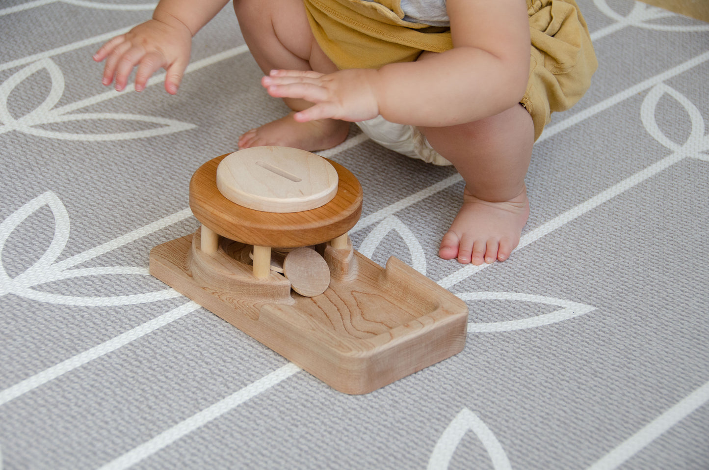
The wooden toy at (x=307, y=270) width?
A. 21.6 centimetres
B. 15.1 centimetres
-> B
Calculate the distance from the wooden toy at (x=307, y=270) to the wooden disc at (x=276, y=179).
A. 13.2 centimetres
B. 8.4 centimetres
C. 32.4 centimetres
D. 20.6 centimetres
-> B
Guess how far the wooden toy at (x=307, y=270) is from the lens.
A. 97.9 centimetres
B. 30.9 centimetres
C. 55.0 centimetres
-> A
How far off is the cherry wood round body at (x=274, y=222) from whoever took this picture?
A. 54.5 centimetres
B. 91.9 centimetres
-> B
